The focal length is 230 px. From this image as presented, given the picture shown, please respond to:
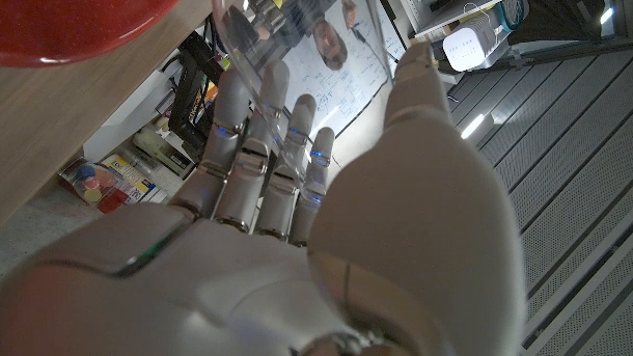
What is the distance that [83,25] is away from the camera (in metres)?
0.139

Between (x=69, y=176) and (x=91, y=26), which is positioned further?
(x=69, y=176)

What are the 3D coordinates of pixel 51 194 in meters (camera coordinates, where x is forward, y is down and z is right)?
(0.596, 0.041, -0.705)

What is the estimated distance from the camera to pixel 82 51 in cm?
13.8

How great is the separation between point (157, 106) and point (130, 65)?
0.533 metres

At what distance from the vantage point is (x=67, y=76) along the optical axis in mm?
232

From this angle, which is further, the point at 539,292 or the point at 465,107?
the point at 465,107

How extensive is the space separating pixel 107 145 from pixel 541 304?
1.795 meters

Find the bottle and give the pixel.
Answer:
[296, 26]

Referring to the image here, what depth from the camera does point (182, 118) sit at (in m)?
0.585

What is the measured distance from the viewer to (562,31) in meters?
1.733

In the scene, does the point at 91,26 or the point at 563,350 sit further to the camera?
the point at 563,350

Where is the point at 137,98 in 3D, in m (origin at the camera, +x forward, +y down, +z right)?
(0.437, -0.142, -0.344)

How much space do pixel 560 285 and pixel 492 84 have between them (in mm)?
1797

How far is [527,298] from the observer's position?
110.6 centimetres

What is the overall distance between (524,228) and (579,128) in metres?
0.712

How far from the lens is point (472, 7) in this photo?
164.8 cm

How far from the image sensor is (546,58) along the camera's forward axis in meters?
1.944
